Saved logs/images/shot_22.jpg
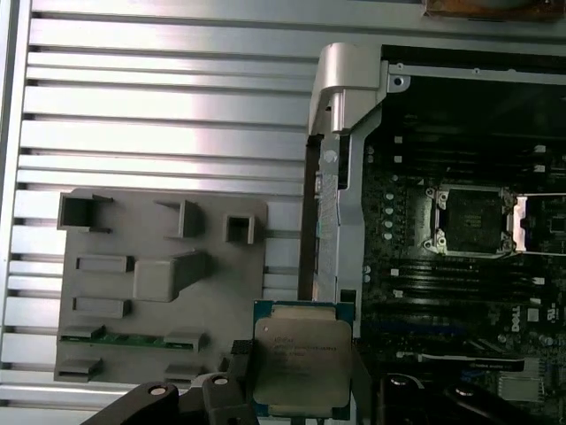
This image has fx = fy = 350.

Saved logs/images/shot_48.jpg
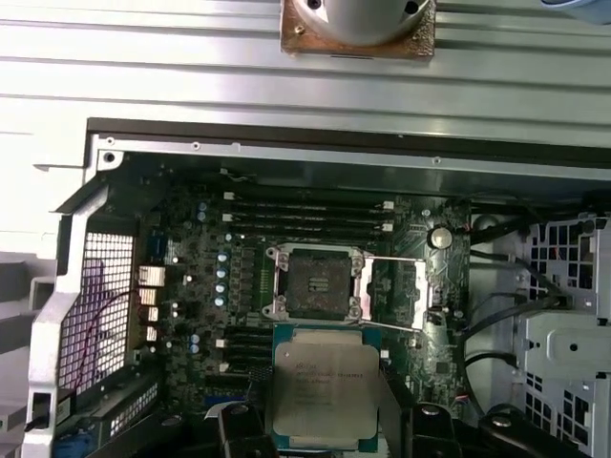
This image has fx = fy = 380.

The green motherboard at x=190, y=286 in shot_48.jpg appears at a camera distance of 36 cm.
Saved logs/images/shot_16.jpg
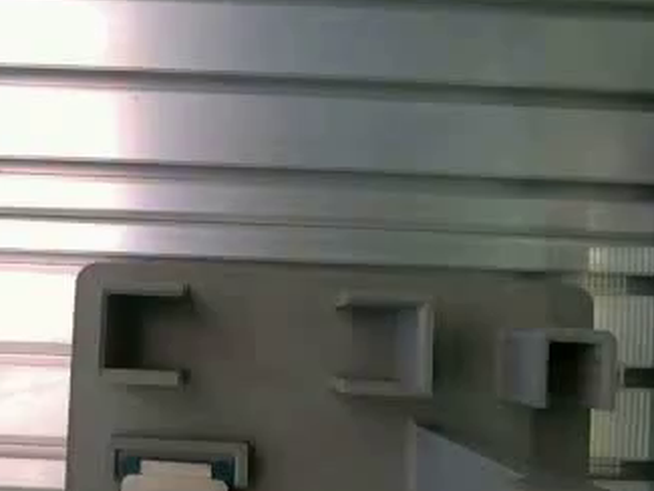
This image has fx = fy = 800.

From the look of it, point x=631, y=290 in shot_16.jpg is 36 cm from the camera.
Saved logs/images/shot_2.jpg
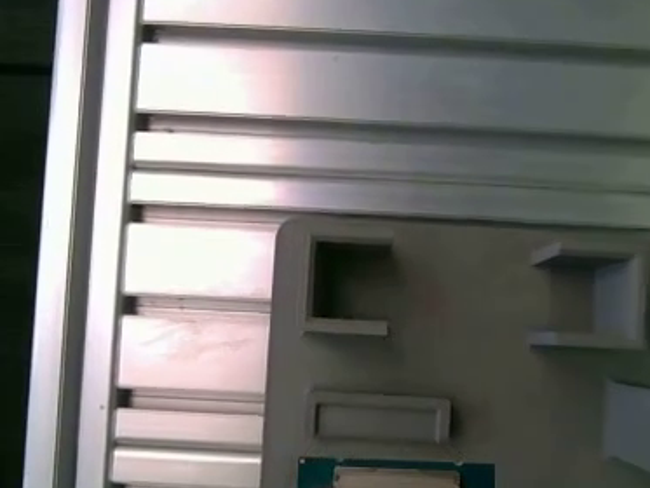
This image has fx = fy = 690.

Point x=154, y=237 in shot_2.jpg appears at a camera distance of 30 cm.
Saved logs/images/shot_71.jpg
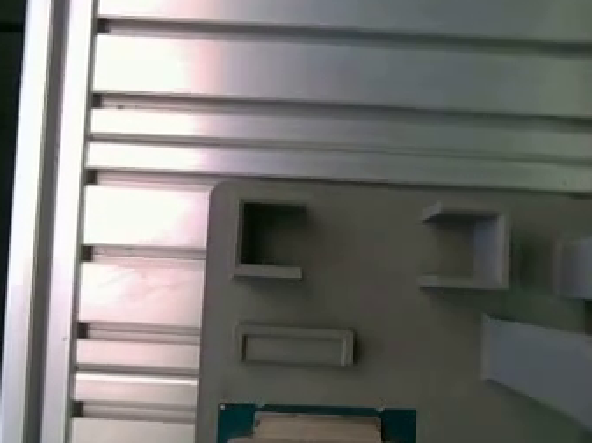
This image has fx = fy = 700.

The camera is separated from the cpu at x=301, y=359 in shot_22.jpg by 15 cm.
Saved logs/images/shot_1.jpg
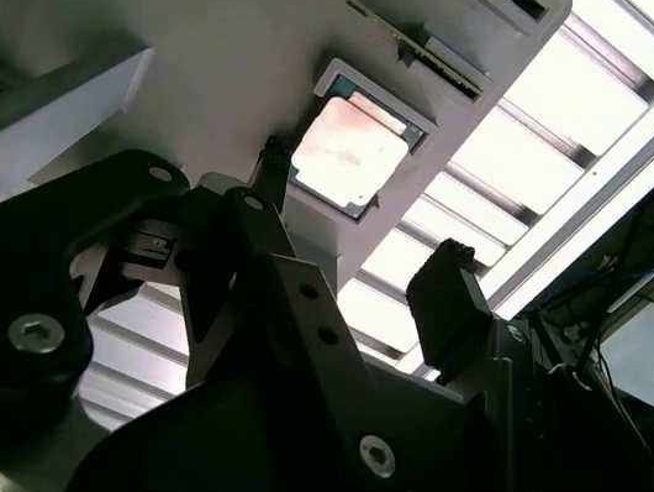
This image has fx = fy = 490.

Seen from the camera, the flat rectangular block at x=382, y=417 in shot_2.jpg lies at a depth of 27 cm.
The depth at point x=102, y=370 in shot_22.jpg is 38 cm.
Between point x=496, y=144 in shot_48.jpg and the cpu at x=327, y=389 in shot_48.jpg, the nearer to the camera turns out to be the cpu at x=327, y=389 in shot_48.jpg.
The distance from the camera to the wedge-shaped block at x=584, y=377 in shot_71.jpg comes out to 22 cm.
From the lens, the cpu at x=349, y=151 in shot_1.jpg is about 22 cm away.
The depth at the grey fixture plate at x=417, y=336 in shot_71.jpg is 35 cm.
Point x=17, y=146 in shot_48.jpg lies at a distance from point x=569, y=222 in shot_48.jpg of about 53 cm.
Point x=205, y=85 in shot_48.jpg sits 39 cm from the camera.
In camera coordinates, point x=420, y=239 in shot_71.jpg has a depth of 36 cm.
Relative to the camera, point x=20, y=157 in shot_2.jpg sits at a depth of 120 cm.
